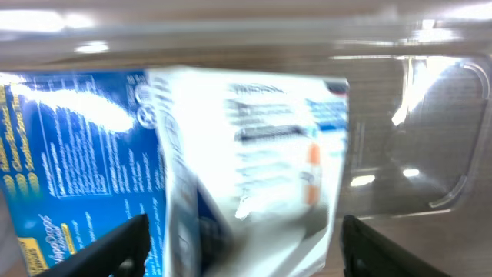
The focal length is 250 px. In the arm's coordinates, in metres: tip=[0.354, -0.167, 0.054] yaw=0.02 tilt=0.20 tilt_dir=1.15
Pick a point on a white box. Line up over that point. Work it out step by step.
White box: pixel (254, 154)
Spot straight below the gripper: (241, 202)
Offset right in the picture ≈ 0.005 m
Offset up in the picture ≈ 0.022 m
Picture right, in the arm's axes = (cos(yaw), sin(yaw)) = (cos(0.02), sin(0.02)) = (1.000, 0.020)
Picture up, in the arm's axes = (-sin(yaw), cos(yaw)) = (-0.020, 1.000)
Move = offset right × picture right + offset up × picture up = 0.005 × (1.000, 0.020) + 0.022 × (-0.020, 1.000) = (0.005, 0.022) m
New position = tip + move = (0.354, -0.167) + (0.005, 0.022) = (0.359, -0.145) m
Length of the move = √(0.005² + 0.022²) = 0.023 m
Lined up before the move (within 0.02 m)? 0.023 ≥ 0.02, so no
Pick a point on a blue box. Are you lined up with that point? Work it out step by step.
Blue box: pixel (77, 154)
Spot straight below the gripper: (241, 202)
Offset right in the picture ≈ -0.076 m
Offset up in the picture ≈ 0.021 m
Picture right, in the arm's axes = (cos(yaw), sin(yaw)) = (cos(0.02), sin(0.02)) = (1.000, 0.020)
Picture up, in the arm's axes = (-sin(yaw), cos(yaw)) = (-0.020, 1.000)
Move = offset right × picture right + offset up × picture up = -0.076 × (1.000, 0.020) + 0.021 × (-0.020, 1.000) = (-0.076, 0.019) m
New position = tip + move = (0.354, -0.167) + (-0.076, 0.019) = (0.278, -0.148) m
Length of the move = √((-0.076)² + 0.019²) = 0.078 m
Lined up (within 0.02 m)? 0.078 ≥ 0.02, so no
